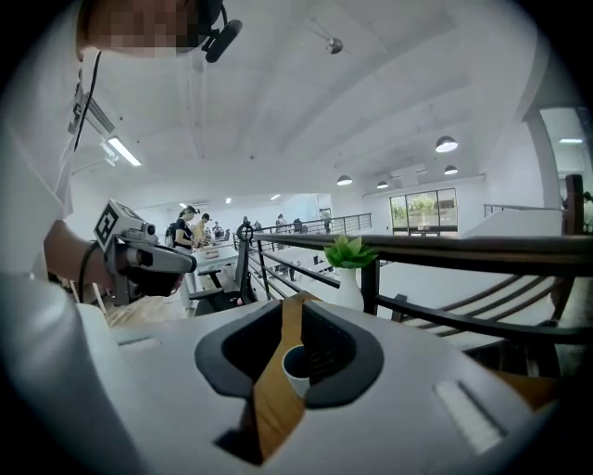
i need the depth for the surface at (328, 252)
The depth of the surface at (328, 252) is 46.3 cm.
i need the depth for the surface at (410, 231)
The depth of the surface at (410, 231) is 637.2 cm.
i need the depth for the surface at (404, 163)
The depth of the surface at (404, 163) is 558.3 cm.
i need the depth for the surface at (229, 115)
The depth of the surface at (229, 115) is 258.9 cm.
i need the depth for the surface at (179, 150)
The depth of the surface at (179, 150) is 312.9 cm.
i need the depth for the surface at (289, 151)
The depth of the surface at (289, 151) is 490.2 cm.
